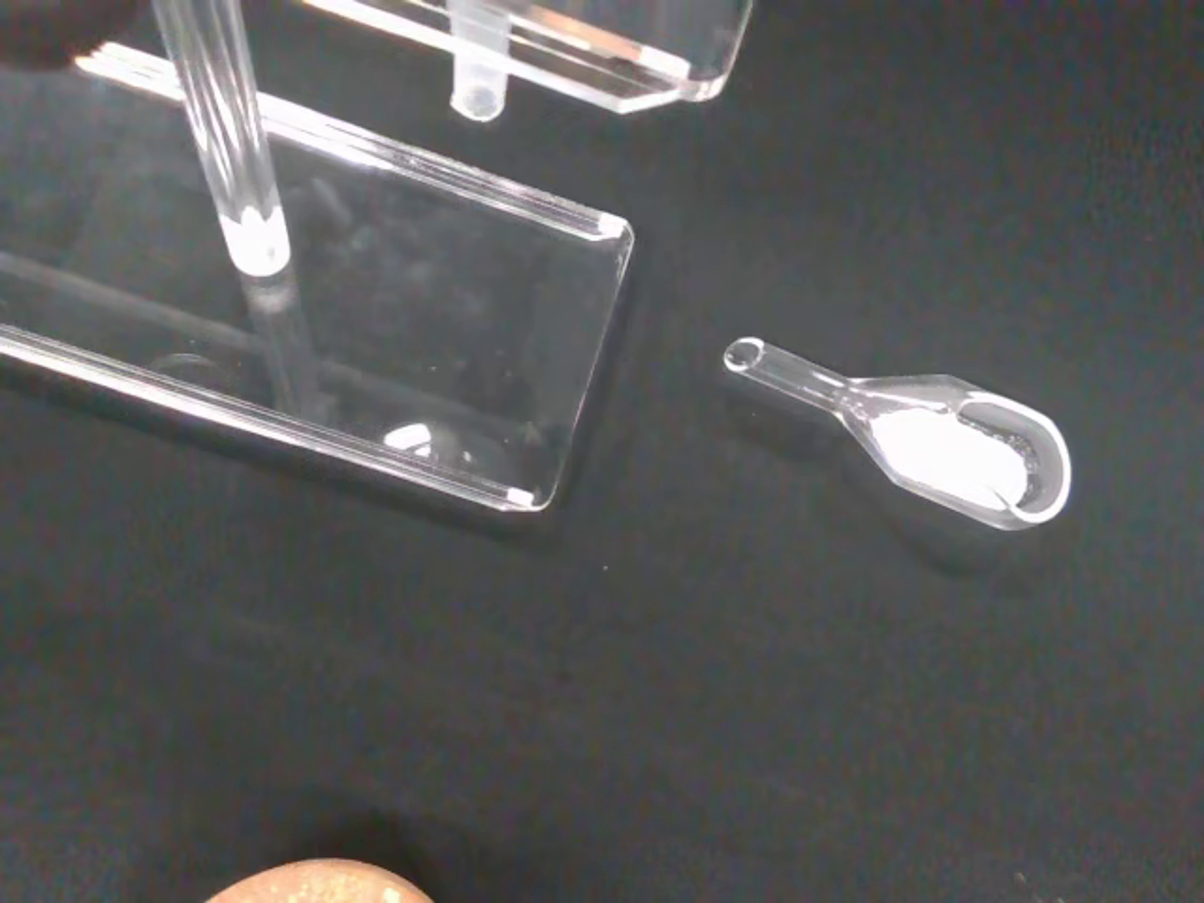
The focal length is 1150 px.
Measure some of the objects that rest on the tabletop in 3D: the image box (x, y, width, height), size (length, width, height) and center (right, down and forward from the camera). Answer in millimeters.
- clear scoop: [724, 339, 346, 192], [105, 32, 18], [87, -8, 339] mm

